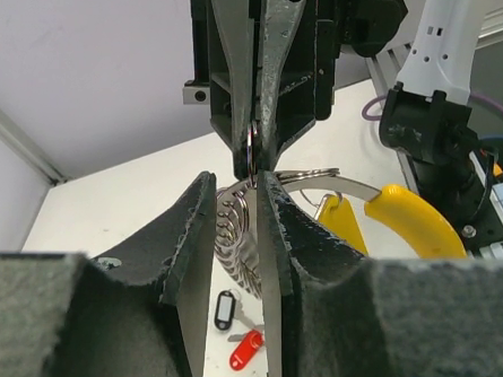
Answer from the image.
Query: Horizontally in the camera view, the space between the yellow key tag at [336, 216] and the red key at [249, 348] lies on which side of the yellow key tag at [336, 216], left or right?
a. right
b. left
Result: b
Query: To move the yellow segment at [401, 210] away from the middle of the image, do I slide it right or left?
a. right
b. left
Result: a
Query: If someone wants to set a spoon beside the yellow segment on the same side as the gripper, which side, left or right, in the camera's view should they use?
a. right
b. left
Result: b
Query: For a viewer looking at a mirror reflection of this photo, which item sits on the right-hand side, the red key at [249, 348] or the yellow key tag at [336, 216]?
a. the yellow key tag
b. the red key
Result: b
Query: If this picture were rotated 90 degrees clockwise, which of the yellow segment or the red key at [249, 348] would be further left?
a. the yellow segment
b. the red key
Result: b
